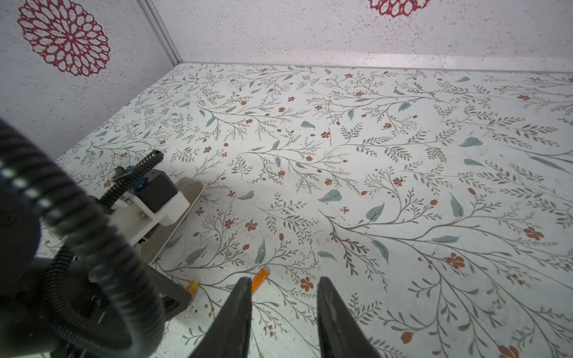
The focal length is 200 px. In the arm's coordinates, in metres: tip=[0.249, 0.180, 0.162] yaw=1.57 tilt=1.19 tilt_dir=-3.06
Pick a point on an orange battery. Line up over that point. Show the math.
Orange battery: pixel (257, 280)
Spot straight below the gripper: (314, 326)
Offset right in the image: about -0.061 m
Offset up in the image: about 0.043 m
Image right, in the arm's axes = (cos(yaw), sin(yaw)) = (cos(1.57), sin(1.57)) = (0.001, 1.000)
Image up, in the arm's axes = (-sin(yaw), cos(yaw)) = (-1.000, 0.001)
Move = offset right * image right + offset up * image up = -0.061 * (0.001, 1.000) + 0.043 * (-1.000, 0.001) = (-0.043, -0.061) m
New position = tip + move = (0.249, 0.180) + (-0.043, -0.061) = (0.206, 0.119) m
Length of the move = sqrt((-0.043)^2 + (-0.061)^2) = 0.075 m
Lined up before moving (within 0.02 m)? 0.075 >= 0.02, so no
